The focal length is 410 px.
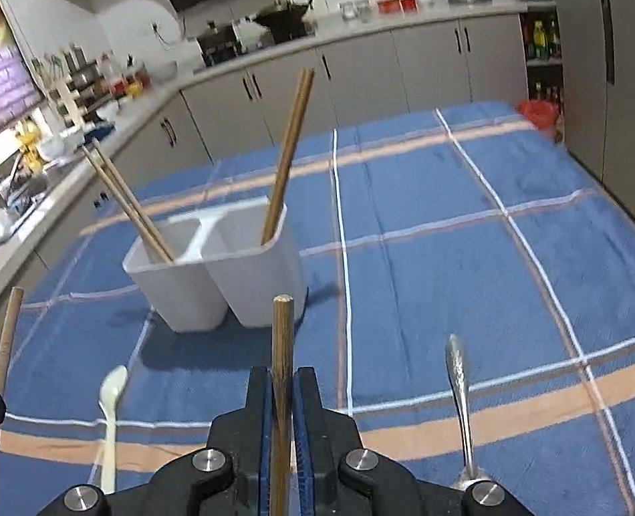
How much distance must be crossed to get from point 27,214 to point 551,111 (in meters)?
2.462

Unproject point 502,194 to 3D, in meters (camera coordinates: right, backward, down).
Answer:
(0.217, -0.440, -0.075)

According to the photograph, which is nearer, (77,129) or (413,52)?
(77,129)

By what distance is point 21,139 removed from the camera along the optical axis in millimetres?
1447

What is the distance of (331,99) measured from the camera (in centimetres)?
213.8

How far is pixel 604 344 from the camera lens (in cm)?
26.0

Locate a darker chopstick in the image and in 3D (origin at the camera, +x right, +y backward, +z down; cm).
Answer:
(281, 339), at (-1.0, -11.6, 2.3)

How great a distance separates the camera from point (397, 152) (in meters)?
0.581

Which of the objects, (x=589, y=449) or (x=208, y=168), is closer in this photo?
(x=589, y=449)

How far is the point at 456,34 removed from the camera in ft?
6.191

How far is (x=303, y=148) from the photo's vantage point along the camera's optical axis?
0.679 metres

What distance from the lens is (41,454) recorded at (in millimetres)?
302

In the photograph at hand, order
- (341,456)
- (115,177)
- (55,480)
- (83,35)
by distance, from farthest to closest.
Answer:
(83,35)
(115,177)
(55,480)
(341,456)

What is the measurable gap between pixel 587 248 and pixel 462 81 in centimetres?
204.7

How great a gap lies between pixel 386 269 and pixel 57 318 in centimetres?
43.6

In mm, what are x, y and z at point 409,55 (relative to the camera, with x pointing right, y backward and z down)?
(511, -1975, -1081)

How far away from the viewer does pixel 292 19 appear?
6.752ft

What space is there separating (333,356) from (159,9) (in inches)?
108.61
